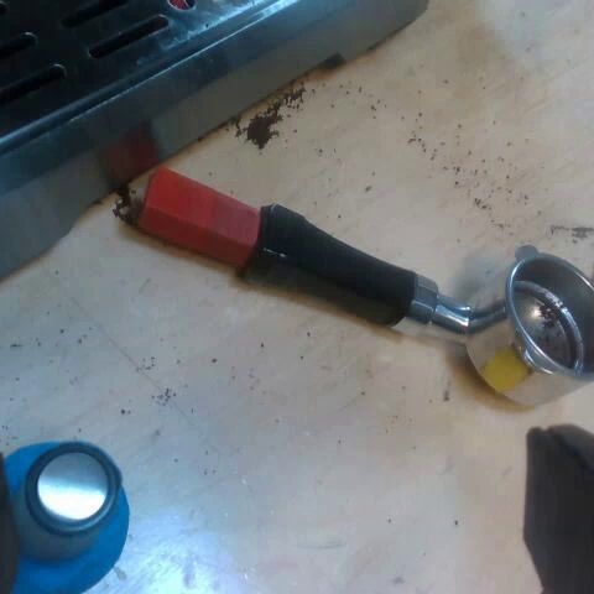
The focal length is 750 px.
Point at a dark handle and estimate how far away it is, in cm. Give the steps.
Position in the image: (300, 256)
Edges: (259, 239), (414, 295)
Size in pixels = sqrt((414 - 259)**2 + (295 - 239)**2) = 165 px
True size ~ 7.1 cm
Depth = focal length * true size / size in pixels = 750 * 7.1 / 165 = 32.3 cm
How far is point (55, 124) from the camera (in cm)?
25.3
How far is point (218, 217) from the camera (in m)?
0.29
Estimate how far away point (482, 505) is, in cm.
31.2
